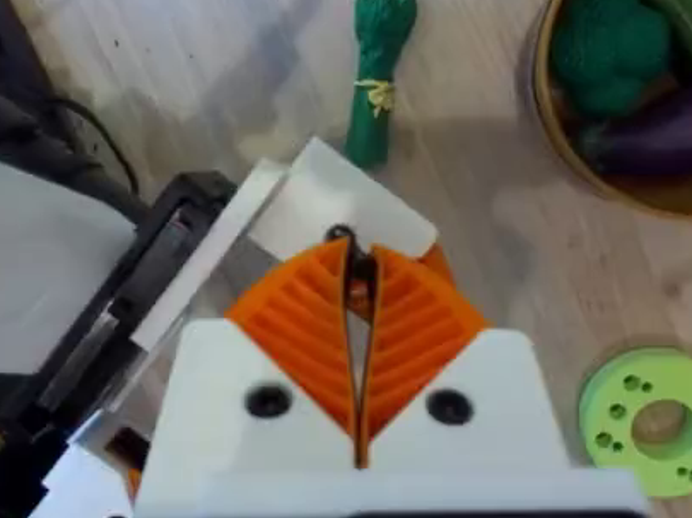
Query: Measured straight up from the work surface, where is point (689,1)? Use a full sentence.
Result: Measured up from the work surface, point (689,1) is at 6 cm.
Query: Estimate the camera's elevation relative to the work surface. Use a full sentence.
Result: The lens's height over the work surface is 38 cm.
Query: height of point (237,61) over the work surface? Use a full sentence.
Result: Point (237,61) is 0 cm above the work surface.
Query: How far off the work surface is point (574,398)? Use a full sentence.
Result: Relative to the work surface, the height of point (574,398) is 0 cm.
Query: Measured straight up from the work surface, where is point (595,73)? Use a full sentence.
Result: Relative to the work surface, the height of point (595,73) is 5 cm.
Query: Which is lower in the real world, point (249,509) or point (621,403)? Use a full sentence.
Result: Of point (249,509) and point (621,403), point (621,403) is lower.
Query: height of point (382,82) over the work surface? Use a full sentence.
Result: Point (382,82) is 2 cm above the work surface.
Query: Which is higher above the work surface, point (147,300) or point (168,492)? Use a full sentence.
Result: Of point (147,300) and point (168,492), point (168,492) is higher.
